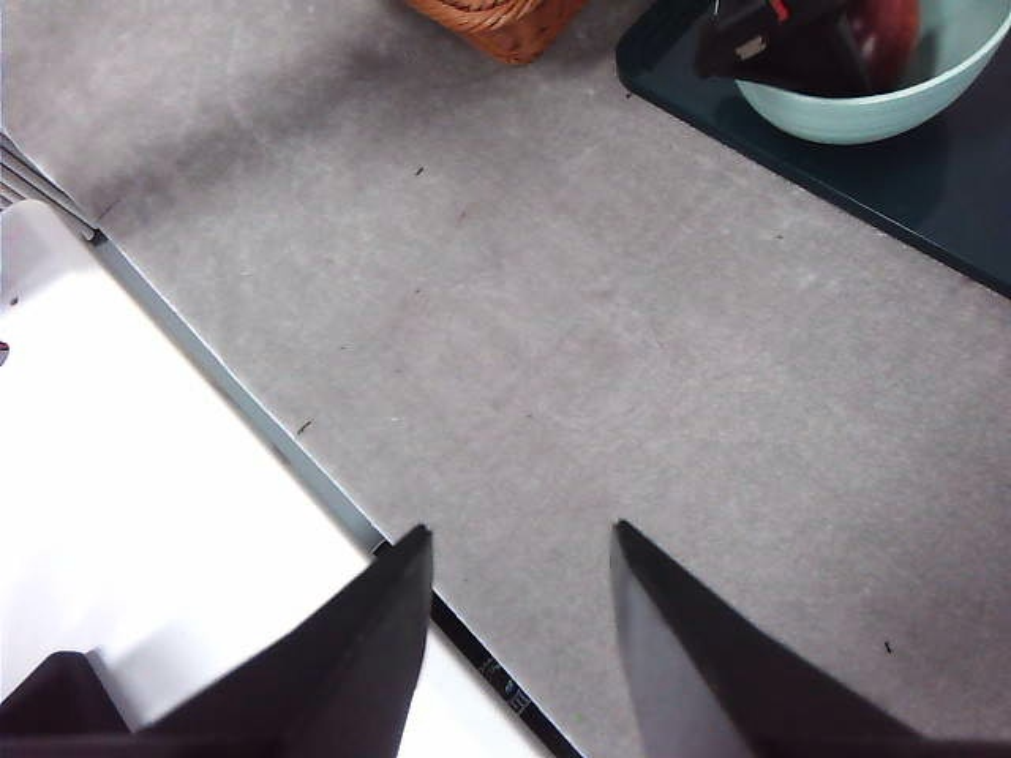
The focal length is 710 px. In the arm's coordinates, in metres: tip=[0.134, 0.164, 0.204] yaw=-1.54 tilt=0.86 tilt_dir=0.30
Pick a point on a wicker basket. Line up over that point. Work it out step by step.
Wicker basket: at (514, 30)
Going straight down, the gripper lands at: (651, 644)
Offset right in the picture ≈ -0.041 m
Offset up in the picture ≈ 0.292 m
Picture right, in the arm's axes = (cos(yaw), sin(yaw)) = (cos(-1.54), sin(-1.54)) = (0.031, -1.000)
Picture up, in the arm's axes = (-sin(yaw), cos(yaw)) = (1.000, 0.031)
Move = offset right × picture right + offset up × picture up = -0.041 × (0.031, -1.000) + 0.292 × (1.000, 0.031) = (0.291, 0.050) m
Goal = tip + move = (0.134, 0.164) + (0.291, 0.050) = (0.425, 0.214) m
Distance to move = √(0.291² + 0.050²) = 0.295 m
Lined up to begin with (within 0.02 m)? 0.295 ≥ 0.02, so no
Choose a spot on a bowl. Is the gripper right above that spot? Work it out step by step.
Bowl: at (964, 32)
Going straight down, the gripper lands at: (651, 644)
Offset right in the picture ≈ 0.160 m
Offset up in the picture ≈ 0.245 m
Picture right, in the arm's axes = (cos(yaw), sin(yaw)) = (cos(-1.54), sin(-1.54)) = (0.031, -1.000)
Picture up, in the arm's axes = (-sin(yaw), cos(yaw)) = (1.000, 0.031)
Move = offset right × picture right + offset up × picture up = 0.160 × (0.031, -1.000) + 0.245 × (1.000, 0.031) = (0.250, -0.152) m
Goal = tip + move = (0.134, 0.164) + (0.250, -0.152) = (0.384, 0.012) m
Distance to move = √(0.250² + (-0.152)²) = 0.293 m
Lined up (within 0.02 m)? 0.293 ≥ 0.02, so no
